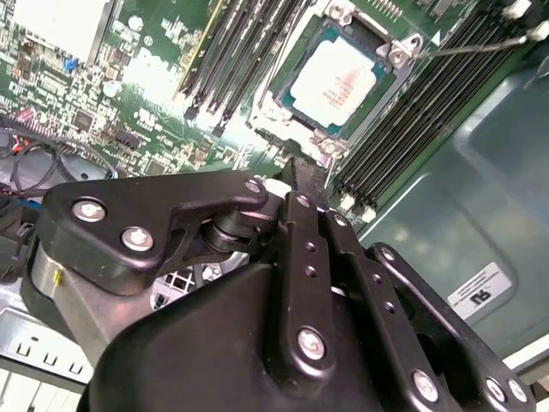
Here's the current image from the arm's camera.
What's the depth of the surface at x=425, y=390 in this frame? 66 millimetres.
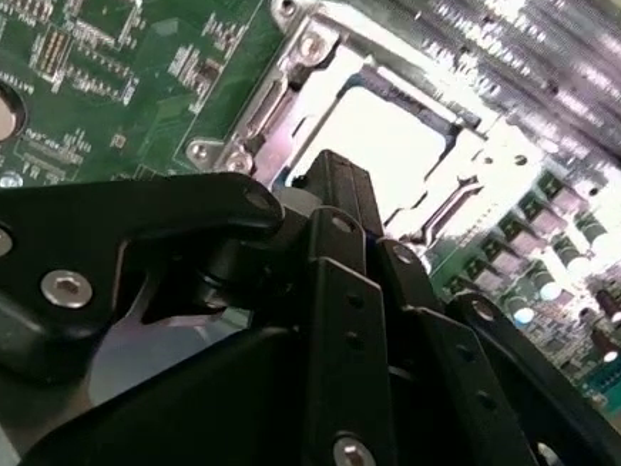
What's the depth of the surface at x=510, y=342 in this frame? 116 millimetres.
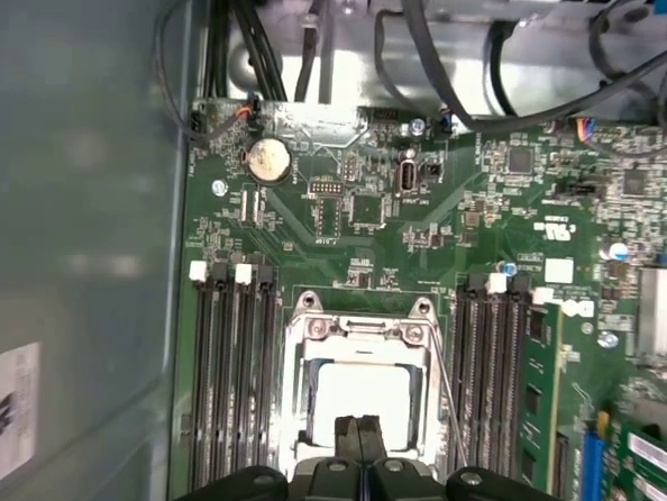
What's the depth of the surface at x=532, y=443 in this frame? 200 millimetres.
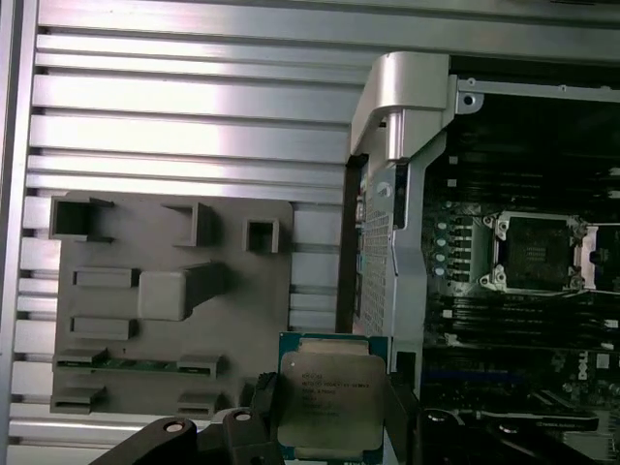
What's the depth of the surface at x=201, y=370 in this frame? 340 millimetres.
